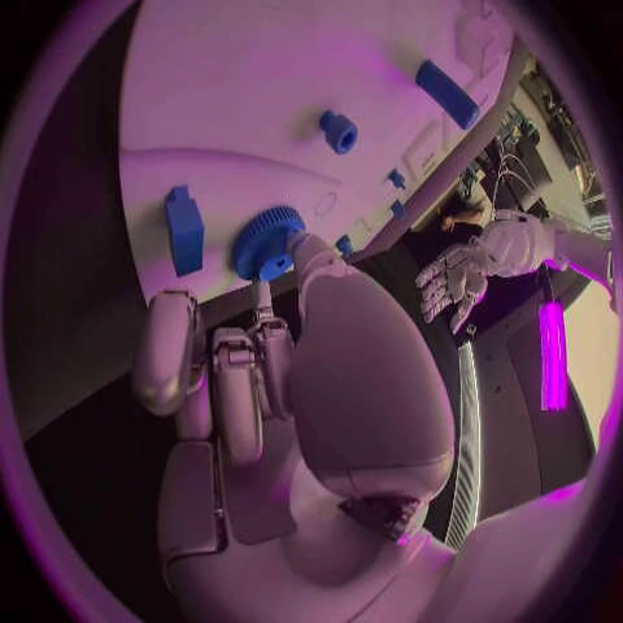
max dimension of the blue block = 3 centimeters.
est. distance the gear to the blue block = 7 centimeters.
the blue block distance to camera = 5 centimeters.
